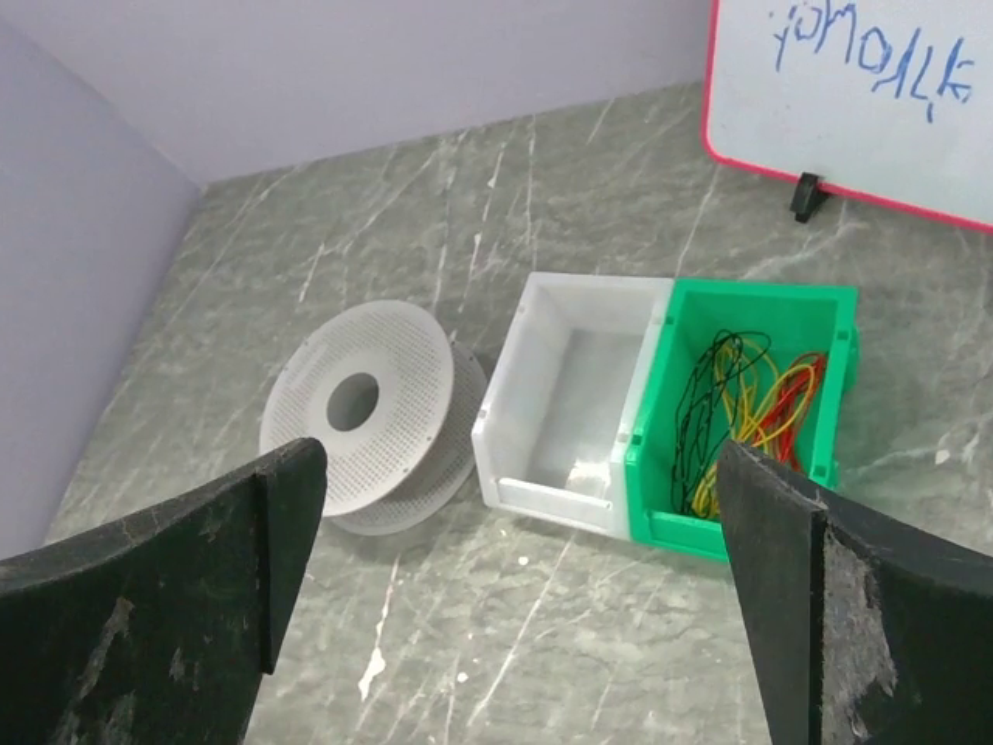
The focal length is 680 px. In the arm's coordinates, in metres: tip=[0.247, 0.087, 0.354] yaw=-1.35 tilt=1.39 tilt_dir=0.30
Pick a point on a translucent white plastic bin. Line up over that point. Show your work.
Translucent white plastic bin: at (554, 426)
Where the gripper would land: (749, 641)
Gap right in the image ≈ -0.134 m
Gap up in the image ≈ 0.175 m
Image right, in the arm's axes = (cos(yaw), sin(yaw)) = (cos(-1.35), sin(-1.35)) = (0.219, -0.976)
Image up, in the arm's axes = (-sin(yaw), cos(yaw)) = (0.976, 0.219)
Move = gap right × image right + gap up × image up = -0.134 × (0.219, -0.976) + 0.175 × (0.976, 0.219) = (0.141, 0.169) m
Goal = tip + move = (0.247, 0.087) + (0.141, 0.169) = (0.388, 0.256) m
Distance to move = √(0.141² + 0.169²) = 0.220 m
Lined up already (within 0.02 m)? 0.220 ≥ 0.02, so no
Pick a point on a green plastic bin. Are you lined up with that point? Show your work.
Green plastic bin: at (801, 317)
Where the gripper would land: (749, 641)
Gap right in the image ≈ 0.070 m
Gap up in the image ≈ 0.193 m
Image right, in the arm's axes = (cos(yaw), sin(yaw)) = (cos(-1.35), sin(-1.35)) = (0.219, -0.976)
Image up, in the arm's axes = (-sin(yaw), cos(yaw)) = (0.976, 0.219)
Move = gap right × image right + gap up × image up = 0.070 × (0.219, -0.976) + 0.193 × (0.976, 0.219) = (0.204, -0.026) m
Goal = tip + move = (0.247, 0.087) + (0.204, -0.026) = (0.451, 0.061) m
Distance to move = √(0.204² + (-0.026)²) = 0.206 m
Lined up (within 0.02 m)? 0.206 ≥ 0.02, so no
